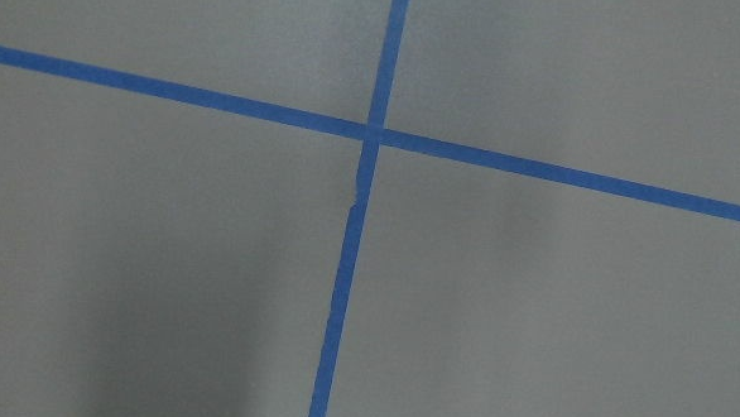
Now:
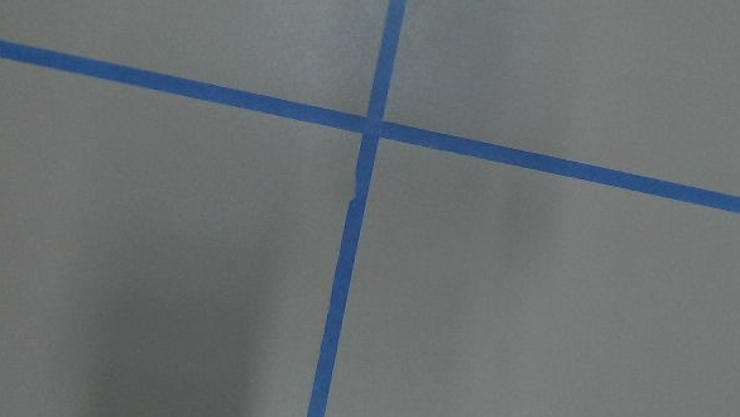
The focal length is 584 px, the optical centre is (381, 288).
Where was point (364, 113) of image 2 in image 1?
[364, 120]
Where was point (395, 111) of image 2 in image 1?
[396, 119]
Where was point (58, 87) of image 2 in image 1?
[63, 94]
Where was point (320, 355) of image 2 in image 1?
[320, 360]
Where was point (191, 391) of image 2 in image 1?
[192, 395]
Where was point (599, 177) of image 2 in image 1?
[597, 184]
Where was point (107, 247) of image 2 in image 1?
[111, 252]
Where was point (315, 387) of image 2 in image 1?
[315, 391]
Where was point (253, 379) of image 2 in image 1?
[254, 384]
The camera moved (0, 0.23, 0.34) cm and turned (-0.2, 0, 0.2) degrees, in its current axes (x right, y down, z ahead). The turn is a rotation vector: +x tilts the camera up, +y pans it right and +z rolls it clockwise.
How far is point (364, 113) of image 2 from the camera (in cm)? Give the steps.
In image 1: (364, 120)
Lens distortion: small
Corrected for the turn = (364, 120) rotated by (0.2, 0, -0.2) degrees = (363, 118)
Parallax in y = 118 - 113 = 5 px, too small to triangulate
Depth ~ 34.9 cm
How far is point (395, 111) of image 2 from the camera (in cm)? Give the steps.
In image 1: (396, 119)
Lens distortion: small
Corrected for the turn = (396, 119) rotated by (0.2, 0, -0.2) degrees = (395, 117)
Parallax in y = 117 - 111 = 6 px, too small to triangulate
Depth ~ 35.1 cm
